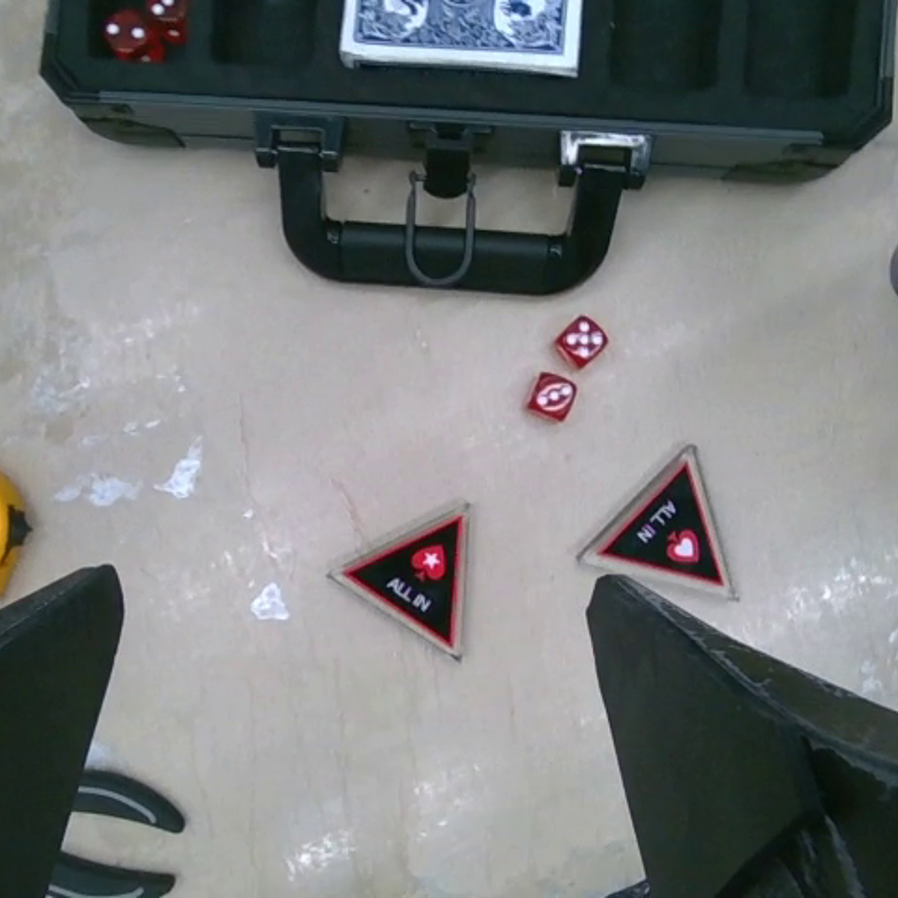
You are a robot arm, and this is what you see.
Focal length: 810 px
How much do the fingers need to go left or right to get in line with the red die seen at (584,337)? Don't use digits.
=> right by nine centimetres
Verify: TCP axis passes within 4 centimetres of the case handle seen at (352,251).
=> nope
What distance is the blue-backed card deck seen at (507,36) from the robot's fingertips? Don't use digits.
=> twenty-five centimetres
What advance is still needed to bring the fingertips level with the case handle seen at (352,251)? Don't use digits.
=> twenty-one centimetres
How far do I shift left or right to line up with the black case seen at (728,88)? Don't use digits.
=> right by fourteen centimetres
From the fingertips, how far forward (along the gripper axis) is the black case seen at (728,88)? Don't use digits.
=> twenty-three centimetres
